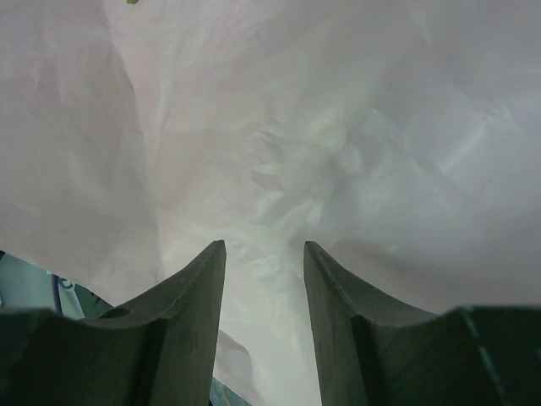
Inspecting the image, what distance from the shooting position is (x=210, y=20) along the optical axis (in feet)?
0.70

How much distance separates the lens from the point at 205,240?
22.2cm

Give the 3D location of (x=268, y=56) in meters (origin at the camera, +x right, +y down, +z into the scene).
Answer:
(0.000, -0.082, 0.182)

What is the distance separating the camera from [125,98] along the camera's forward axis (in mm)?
289

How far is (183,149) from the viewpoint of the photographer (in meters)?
0.24

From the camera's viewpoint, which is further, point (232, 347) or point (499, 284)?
point (232, 347)

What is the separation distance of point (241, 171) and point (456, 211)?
117 mm

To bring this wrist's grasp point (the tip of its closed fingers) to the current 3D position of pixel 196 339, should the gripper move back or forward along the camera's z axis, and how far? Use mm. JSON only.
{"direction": "back", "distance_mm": 60}

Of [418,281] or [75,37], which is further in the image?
[75,37]

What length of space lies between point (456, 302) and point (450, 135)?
65 mm

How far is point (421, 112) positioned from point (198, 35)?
16.1cm

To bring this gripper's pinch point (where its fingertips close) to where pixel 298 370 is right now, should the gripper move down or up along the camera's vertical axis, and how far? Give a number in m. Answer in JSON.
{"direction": "down", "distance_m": 0.069}

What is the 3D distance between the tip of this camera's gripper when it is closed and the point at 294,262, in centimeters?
3.2

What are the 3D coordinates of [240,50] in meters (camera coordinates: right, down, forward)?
(-0.017, -0.092, 0.196)

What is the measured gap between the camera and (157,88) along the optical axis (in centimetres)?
25.7

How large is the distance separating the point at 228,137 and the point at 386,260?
11.8cm

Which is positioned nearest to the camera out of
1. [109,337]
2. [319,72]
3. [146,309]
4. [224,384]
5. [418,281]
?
[109,337]

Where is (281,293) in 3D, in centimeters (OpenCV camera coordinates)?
(0.7, 4.9, 18.2)

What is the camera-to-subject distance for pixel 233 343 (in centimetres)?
21.0

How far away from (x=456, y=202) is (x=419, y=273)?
32 millimetres

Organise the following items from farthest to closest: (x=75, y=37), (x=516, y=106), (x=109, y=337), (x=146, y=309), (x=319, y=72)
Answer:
(x=75, y=37) → (x=319, y=72) → (x=516, y=106) → (x=146, y=309) → (x=109, y=337)

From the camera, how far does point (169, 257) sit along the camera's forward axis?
24.9 centimetres

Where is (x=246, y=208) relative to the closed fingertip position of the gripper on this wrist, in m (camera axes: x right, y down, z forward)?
(-0.012, -0.018, 0.048)

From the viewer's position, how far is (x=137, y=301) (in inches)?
3.28

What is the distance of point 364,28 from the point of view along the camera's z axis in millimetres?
146

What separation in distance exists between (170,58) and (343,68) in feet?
0.49
